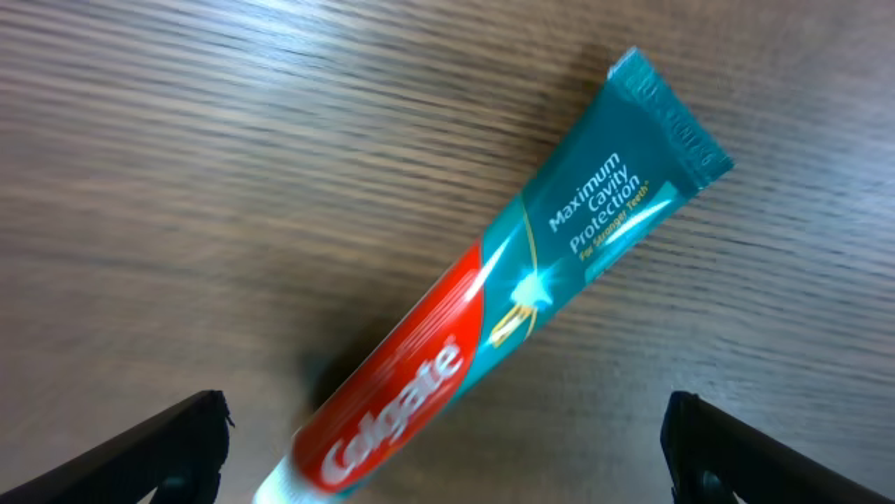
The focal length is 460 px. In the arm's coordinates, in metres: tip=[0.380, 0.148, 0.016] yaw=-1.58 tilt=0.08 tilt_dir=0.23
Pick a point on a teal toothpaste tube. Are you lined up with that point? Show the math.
Teal toothpaste tube: at (638, 158)
Going straight down, the gripper lands at: (444, 384)
Error right in the picture ≈ 0.039 m
Error up in the picture ≈ 0.051 m
Picture right, in the arm's axes = (cos(yaw), sin(yaw)) = (cos(-1.58), sin(-1.58)) = (-0.009, -1.000)
Picture up, in the arm's axes = (-sin(yaw), cos(yaw)) = (1.000, -0.009)
Move = error right × picture right + error up × picture up = 0.039 × (-0.009, -1.000) + 0.051 × (1.000, -0.009) = (0.051, -0.039) m
Goal = tip + move = (0.380, 0.148) + (0.051, -0.039) = (0.431, 0.109) m
Length of the move = √(0.051² + (-0.039)²) = 0.064 m
Lined up (within 0.02 m)? 0.064 ≥ 0.02, so no
